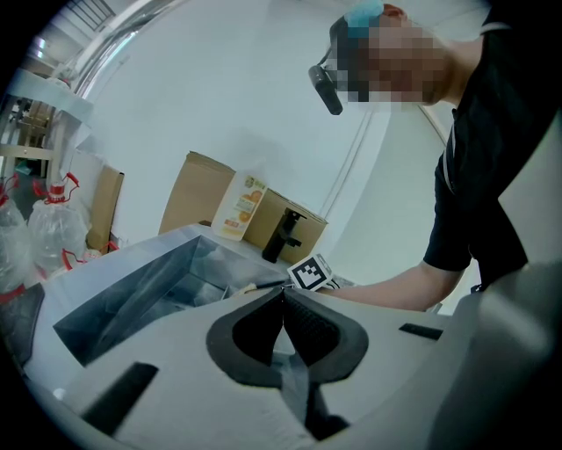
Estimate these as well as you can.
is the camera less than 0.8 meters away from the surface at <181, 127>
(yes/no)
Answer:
yes
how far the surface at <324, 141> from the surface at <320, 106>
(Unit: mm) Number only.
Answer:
179
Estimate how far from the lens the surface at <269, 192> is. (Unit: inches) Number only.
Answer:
18.2
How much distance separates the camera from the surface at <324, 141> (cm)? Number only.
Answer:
49.2
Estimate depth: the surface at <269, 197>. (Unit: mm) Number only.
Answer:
462
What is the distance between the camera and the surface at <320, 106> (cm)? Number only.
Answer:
46.9
